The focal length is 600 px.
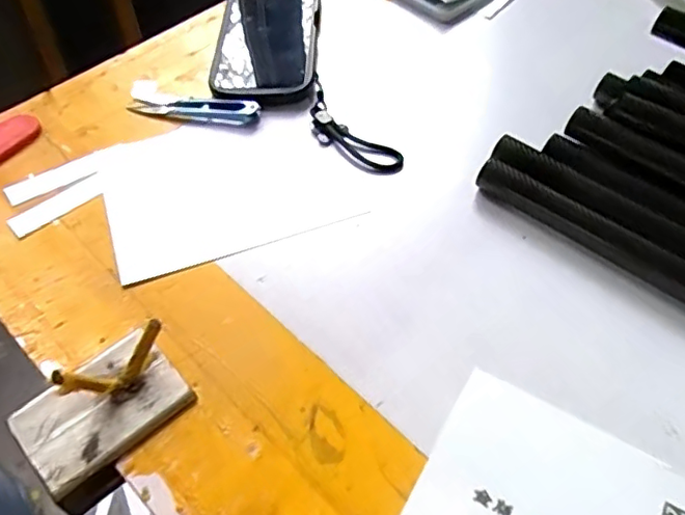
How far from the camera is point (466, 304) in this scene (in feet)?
1.165

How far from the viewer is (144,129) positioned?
0.446 m

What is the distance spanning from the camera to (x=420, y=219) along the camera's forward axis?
0.396 m

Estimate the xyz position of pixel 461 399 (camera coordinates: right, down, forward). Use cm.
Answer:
(6.4, 7.6, 31.9)

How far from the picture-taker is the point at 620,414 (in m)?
0.315

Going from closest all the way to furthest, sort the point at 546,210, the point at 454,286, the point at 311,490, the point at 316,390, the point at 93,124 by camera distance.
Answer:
the point at 311,490, the point at 316,390, the point at 454,286, the point at 546,210, the point at 93,124

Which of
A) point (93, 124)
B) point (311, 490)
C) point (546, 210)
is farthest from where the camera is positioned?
point (93, 124)

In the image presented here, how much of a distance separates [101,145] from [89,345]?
16.4 centimetres

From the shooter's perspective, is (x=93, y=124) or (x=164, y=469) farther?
(x=93, y=124)

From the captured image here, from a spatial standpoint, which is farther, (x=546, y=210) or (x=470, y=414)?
(x=546, y=210)

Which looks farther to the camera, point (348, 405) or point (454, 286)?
point (454, 286)

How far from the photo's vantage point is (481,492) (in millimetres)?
292

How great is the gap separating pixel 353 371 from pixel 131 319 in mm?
134

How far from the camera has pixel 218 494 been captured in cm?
29.1

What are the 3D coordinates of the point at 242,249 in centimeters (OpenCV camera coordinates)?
(-6.4, -0.5, 38.1)

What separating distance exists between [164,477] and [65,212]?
0.198 metres

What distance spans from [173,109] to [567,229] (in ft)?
0.985

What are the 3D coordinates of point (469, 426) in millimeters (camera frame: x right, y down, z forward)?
(66, 88, 310)

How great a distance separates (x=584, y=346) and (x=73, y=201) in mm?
338

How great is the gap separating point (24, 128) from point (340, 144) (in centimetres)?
23.4

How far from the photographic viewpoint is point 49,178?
41.4cm

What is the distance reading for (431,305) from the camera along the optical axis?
1.169 ft

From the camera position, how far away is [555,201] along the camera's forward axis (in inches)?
15.76
